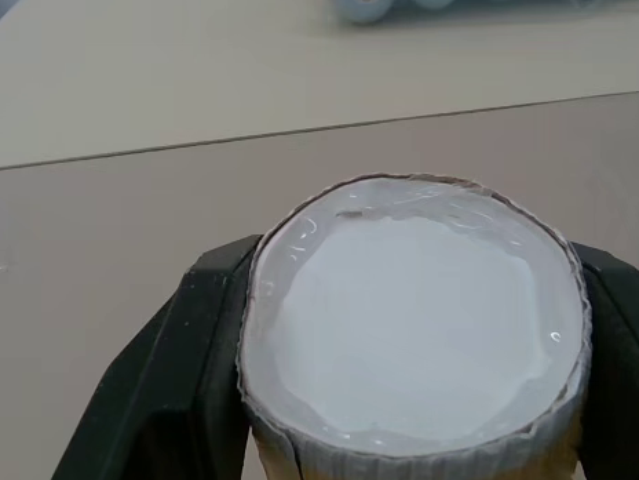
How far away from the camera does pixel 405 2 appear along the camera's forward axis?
1.136 ft

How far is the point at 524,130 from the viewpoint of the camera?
0.794ft

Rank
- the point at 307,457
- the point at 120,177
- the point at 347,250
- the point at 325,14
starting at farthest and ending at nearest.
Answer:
the point at 325,14
the point at 120,177
the point at 347,250
the point at 307,457

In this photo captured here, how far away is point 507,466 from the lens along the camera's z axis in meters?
0.063

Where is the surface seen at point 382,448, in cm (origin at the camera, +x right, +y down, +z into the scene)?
(0.7, 2.4, 6.2)

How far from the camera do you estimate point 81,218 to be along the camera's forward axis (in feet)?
0.788

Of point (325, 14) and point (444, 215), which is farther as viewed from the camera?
point (325, 14)

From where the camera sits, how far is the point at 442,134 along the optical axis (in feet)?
0.814

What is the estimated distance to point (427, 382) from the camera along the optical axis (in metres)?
0.069

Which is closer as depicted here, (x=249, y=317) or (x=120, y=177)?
(x=249, y=317)

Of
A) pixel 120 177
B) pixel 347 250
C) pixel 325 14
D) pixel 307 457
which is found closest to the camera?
pixel 307 457

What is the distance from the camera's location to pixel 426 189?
3.54 inches

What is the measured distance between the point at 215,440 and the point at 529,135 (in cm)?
21.6

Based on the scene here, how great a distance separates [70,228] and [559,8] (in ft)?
1.020

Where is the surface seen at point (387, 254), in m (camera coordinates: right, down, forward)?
(0.011, 0.002, 0.084)

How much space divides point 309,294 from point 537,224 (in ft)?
0.122

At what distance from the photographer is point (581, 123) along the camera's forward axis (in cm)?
24.0

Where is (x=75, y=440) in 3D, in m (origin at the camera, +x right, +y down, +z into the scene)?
(-0.027, 0.022, 0.061)

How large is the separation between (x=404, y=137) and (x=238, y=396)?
197mm

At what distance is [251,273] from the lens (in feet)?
0.273

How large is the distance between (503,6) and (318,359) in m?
0.342

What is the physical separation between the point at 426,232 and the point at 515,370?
2.7 centimetres

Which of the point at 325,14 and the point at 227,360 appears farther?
the point at 325,14
